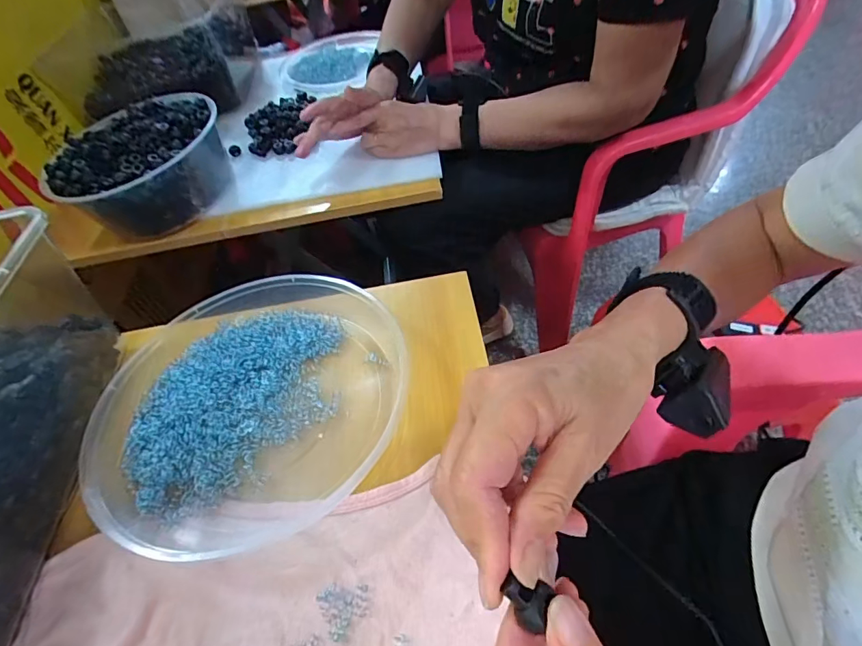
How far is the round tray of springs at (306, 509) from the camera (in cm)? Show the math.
Opposite edges: (88, 423), (397, 421)
Actual span ≈ 23.9 cm
Apparent span = √((397 − 88)² + (423 − 421)²) = 309 px
Focal length ≈ 460 px
Distance from the camera = focal length × actual span / apparent span = 460 × 23.9 / 309 = 35.6 cm
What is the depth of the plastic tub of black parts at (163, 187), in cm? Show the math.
Opposite edges: (61, 204), (212, 100)
Actual span ≈ 25.4 cm
Apparent span = √((212 − 61)² + (204 − 100)²) = 183 px
Distance from the camera = focal length × actual span / apparent span = 460 × 25.4 / 183 = 63.8 cm
